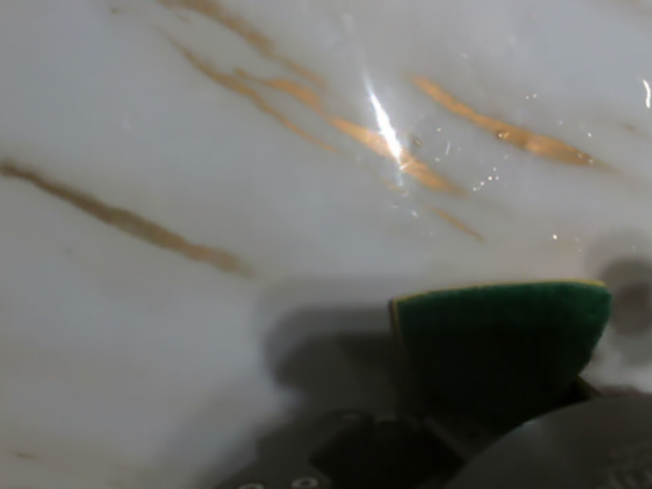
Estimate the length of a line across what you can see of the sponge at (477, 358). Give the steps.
Physical size ≈ 4.7 cm
Edges: (409, 364), (592, 349)
Size in the image = √((592 − 409)² + (364 − 349)²) = 184 px
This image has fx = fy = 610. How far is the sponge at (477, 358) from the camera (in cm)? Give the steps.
Distance from the camera = focal length × physical size ÷ size in the image = 610 × 4.7 ÷ 184 = 15.6 cm
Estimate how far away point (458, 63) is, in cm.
20.7
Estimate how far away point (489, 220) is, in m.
0.210
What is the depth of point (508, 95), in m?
0.209
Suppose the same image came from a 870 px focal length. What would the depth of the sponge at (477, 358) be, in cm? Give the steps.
Distance from the camera = focal length × physical size ÷ size in the image = 870 × 4.7 ÷ 184 = 22.2 cm
